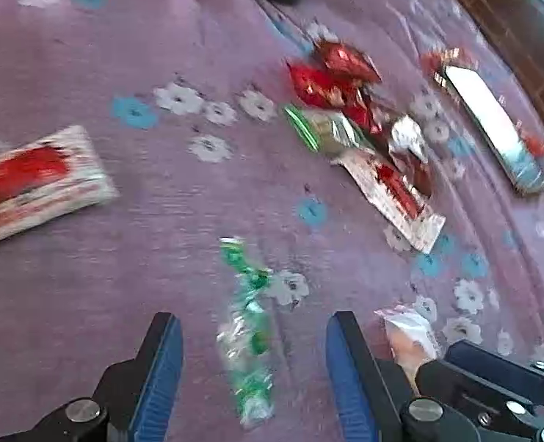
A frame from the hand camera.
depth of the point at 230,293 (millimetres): 184
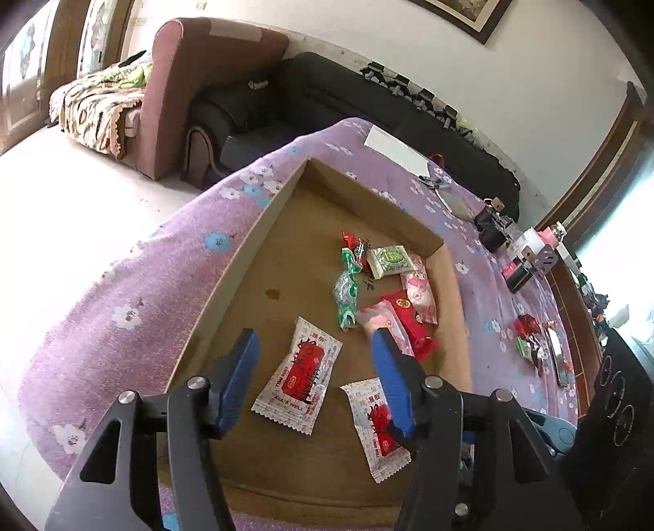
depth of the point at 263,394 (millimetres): 132
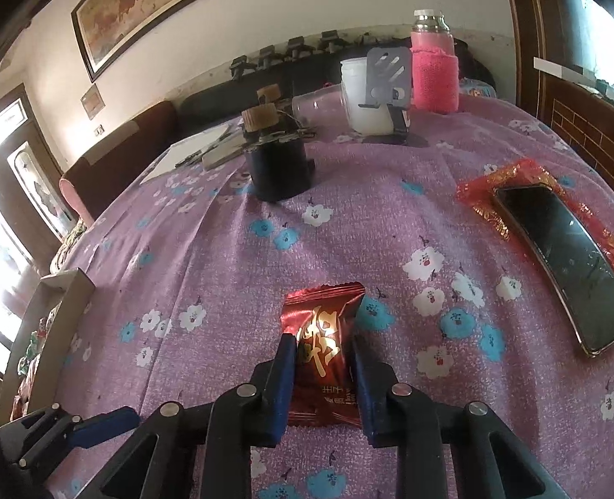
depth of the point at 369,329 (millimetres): 132
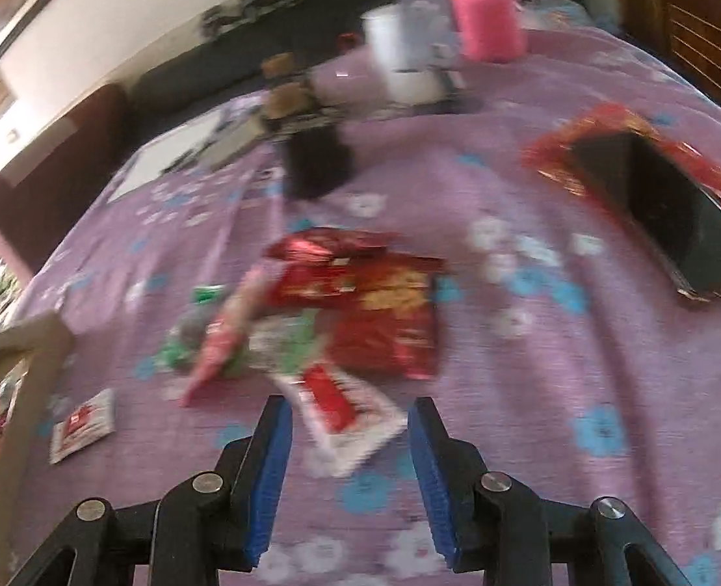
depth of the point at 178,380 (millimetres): 236
